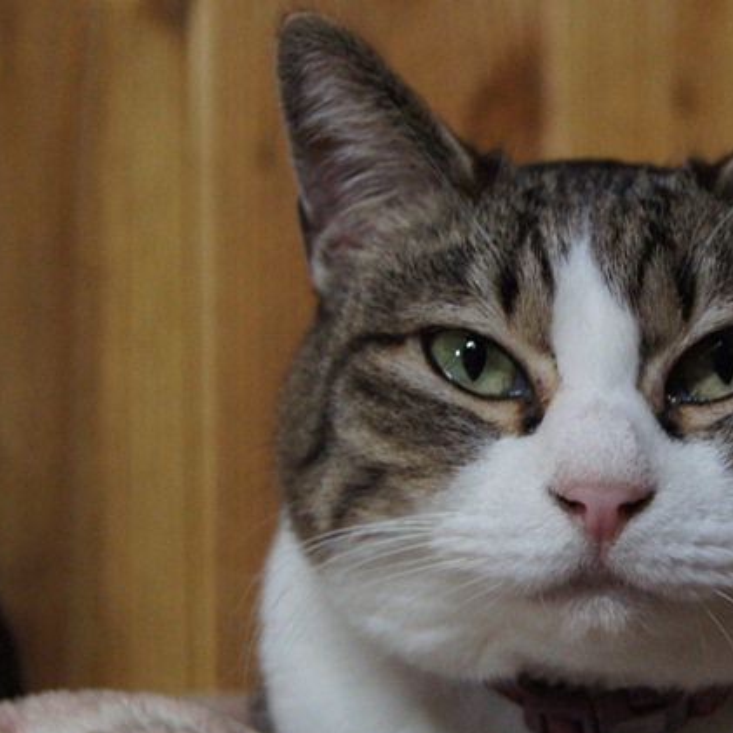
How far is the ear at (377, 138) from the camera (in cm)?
38.5
